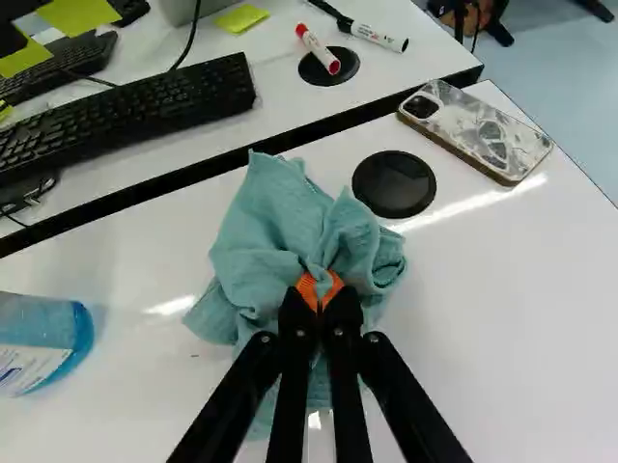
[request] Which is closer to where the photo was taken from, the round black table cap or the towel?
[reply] The towel
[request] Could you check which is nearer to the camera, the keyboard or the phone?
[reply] The phone
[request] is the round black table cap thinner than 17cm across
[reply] Yes
